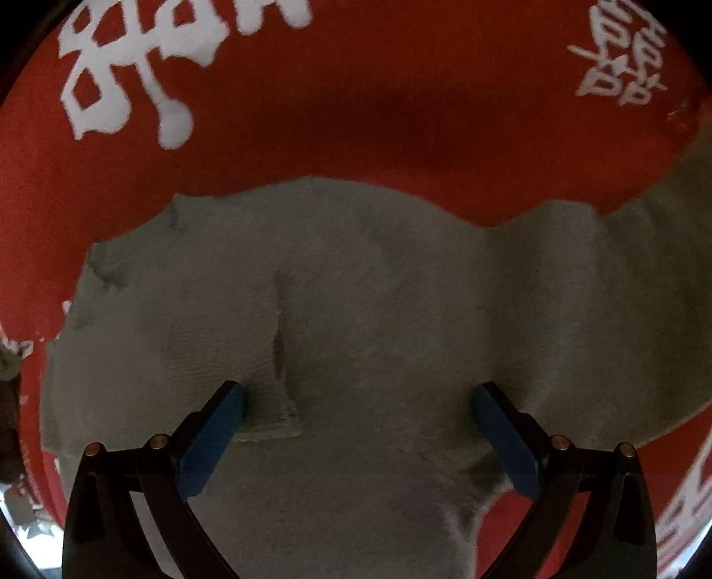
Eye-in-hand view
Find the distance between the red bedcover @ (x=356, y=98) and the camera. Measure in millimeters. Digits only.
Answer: 124
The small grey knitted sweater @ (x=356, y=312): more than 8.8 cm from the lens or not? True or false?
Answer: true
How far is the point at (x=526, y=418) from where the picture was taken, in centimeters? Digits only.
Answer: 7.9
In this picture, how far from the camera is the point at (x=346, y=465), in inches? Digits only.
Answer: 4.5
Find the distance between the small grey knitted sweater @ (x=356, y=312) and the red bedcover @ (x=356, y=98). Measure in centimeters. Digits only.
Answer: 12.2
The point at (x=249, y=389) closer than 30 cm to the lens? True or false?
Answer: true
